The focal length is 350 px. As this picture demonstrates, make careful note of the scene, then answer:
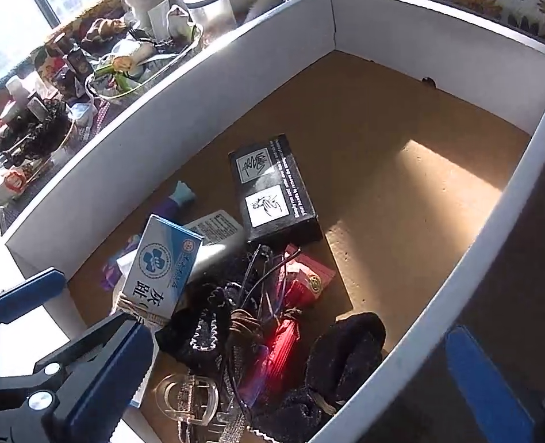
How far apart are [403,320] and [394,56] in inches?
11.76

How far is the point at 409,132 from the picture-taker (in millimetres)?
326

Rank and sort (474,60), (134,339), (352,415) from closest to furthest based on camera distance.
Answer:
(134,339), (352,415), (474,60)

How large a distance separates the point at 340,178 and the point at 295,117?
0.101 m

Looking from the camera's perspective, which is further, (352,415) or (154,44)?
(154,44)

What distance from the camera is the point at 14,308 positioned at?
16.3 centimetres

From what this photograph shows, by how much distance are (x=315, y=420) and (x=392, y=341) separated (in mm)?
87

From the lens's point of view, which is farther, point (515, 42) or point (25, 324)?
point (515, 42)

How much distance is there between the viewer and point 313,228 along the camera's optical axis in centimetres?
27.5

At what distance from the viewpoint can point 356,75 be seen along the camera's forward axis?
0.390 m

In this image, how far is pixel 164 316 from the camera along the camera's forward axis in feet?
0.761

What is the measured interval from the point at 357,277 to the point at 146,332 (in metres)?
0.193

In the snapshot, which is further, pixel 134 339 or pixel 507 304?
pixel 507 304

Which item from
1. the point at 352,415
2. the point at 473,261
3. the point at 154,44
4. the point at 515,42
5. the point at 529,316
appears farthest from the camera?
the point at 154,44

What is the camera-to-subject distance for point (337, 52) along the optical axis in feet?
1.395

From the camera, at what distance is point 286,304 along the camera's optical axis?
24.6 cm

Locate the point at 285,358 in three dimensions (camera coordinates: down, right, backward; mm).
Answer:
(91, 8, -224)

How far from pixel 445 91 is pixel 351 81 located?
0.111m

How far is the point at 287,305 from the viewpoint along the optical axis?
0.246 meters

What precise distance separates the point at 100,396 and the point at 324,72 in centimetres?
41.7

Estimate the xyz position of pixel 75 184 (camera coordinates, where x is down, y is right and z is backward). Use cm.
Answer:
(-3.5, -18.6, -29.5)

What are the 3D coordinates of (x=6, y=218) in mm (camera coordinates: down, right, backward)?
(-7, -541, -570)

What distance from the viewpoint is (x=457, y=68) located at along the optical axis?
30.8cm
